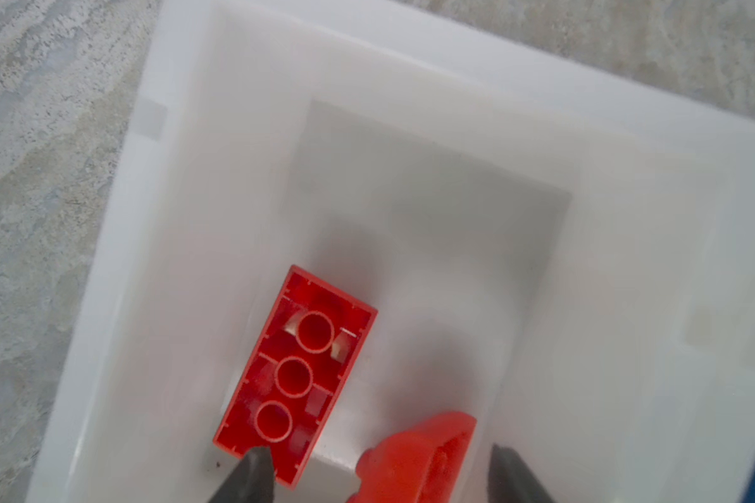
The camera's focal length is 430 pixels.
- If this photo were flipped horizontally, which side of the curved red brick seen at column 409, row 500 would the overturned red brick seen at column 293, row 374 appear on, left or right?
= right
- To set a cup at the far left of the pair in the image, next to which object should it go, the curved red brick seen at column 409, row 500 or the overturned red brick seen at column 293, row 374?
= the overturned red brick
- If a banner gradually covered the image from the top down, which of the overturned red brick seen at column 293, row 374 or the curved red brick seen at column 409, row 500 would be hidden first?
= the overturned red brick
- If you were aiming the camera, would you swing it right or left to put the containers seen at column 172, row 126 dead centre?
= left
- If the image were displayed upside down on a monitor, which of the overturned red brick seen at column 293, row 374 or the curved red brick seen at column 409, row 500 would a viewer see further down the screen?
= the overturned red brick
